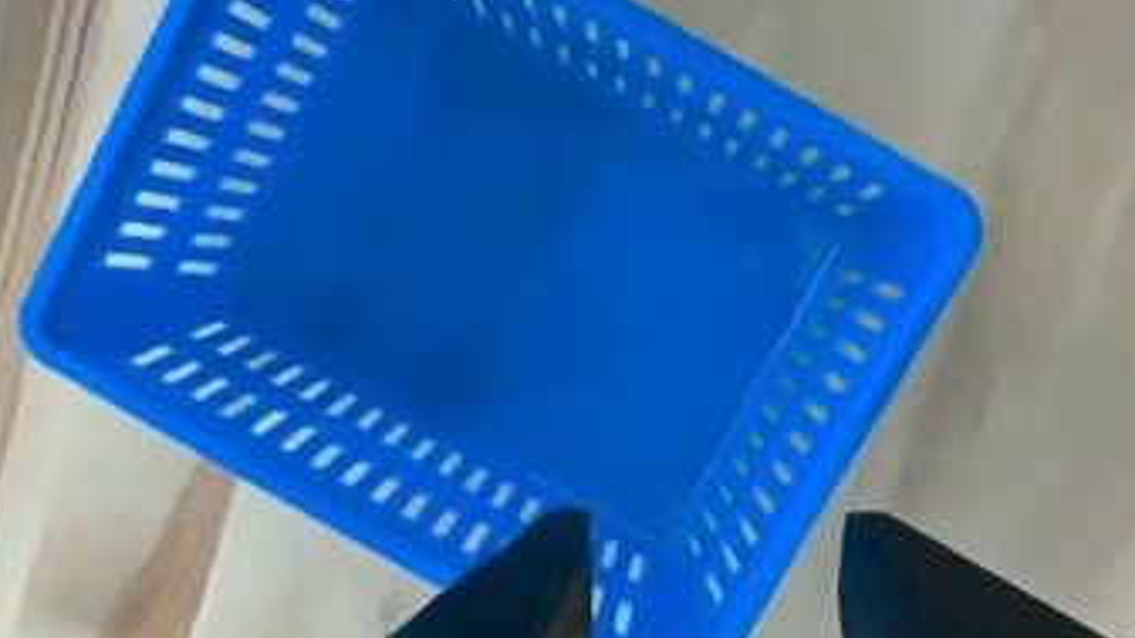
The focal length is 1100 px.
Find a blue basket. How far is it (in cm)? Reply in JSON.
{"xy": [481, 264], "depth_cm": 26.2}
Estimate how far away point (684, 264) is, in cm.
26.0
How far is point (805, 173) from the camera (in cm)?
23.0
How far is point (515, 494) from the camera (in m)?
0.259
